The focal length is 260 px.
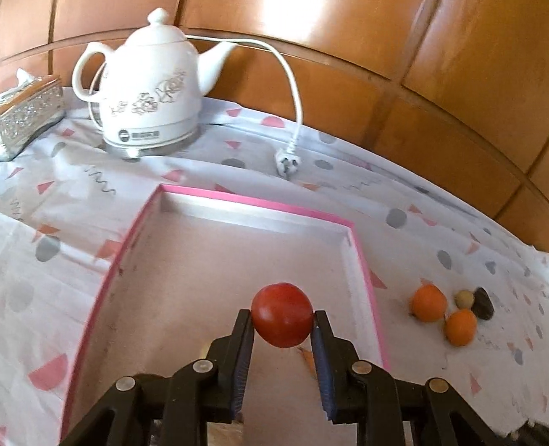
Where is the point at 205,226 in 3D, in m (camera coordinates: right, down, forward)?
(-0.062, 0.003, 0.228)

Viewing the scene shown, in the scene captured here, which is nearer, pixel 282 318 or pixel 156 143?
pixel 282 318

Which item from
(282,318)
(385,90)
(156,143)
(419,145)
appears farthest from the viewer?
(419,145)

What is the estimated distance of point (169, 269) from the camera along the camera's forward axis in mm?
186

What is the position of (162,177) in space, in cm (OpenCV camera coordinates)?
(-12.1, -5.1, 26.0)

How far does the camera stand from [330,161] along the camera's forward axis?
39.8cm

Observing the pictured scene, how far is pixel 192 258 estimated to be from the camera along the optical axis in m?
0.199

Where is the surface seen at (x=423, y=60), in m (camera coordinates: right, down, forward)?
(0.238, -0.275, 0.308)

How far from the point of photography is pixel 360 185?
368 millimetres

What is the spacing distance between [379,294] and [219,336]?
15.4cm

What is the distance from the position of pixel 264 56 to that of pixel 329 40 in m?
0.107

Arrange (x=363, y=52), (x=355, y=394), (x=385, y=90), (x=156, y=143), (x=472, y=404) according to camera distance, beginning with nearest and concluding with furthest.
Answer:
(x=355, y=394), (x=472, y=404), (x=156, y=143), (x=363, y=52), (x=385, y=90)

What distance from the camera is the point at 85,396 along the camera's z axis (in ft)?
0.304

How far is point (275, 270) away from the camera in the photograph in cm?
21.1

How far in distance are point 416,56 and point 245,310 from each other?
1.454 feet

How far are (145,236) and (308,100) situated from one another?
0.340 meters

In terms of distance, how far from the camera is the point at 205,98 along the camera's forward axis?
1.322ft

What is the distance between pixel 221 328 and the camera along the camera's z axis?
0.533 feet

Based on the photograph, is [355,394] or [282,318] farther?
[282,318]

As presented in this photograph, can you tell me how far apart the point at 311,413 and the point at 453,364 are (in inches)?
6.55

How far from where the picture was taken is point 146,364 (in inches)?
5.07

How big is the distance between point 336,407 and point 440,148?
0.490 metres

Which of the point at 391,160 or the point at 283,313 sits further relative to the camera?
the point at 391,160
